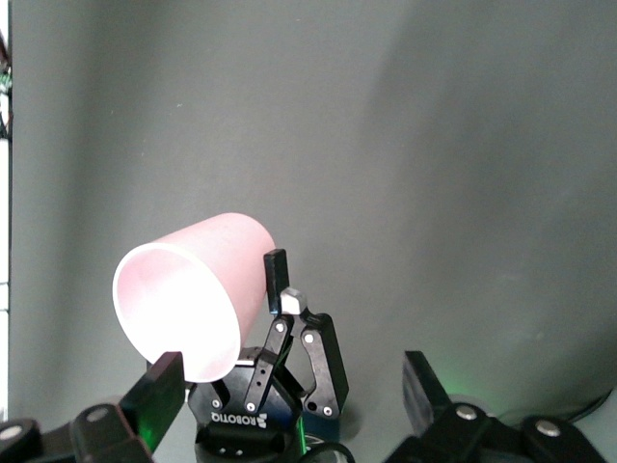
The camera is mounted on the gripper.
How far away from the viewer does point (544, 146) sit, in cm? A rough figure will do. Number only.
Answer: 53
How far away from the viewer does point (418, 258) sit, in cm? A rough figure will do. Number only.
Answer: 62
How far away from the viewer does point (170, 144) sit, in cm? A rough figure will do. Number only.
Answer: 57
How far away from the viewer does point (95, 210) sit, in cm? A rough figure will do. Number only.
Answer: 63
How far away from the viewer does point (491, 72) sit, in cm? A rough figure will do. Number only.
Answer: 50
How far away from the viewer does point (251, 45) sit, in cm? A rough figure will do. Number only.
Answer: 50
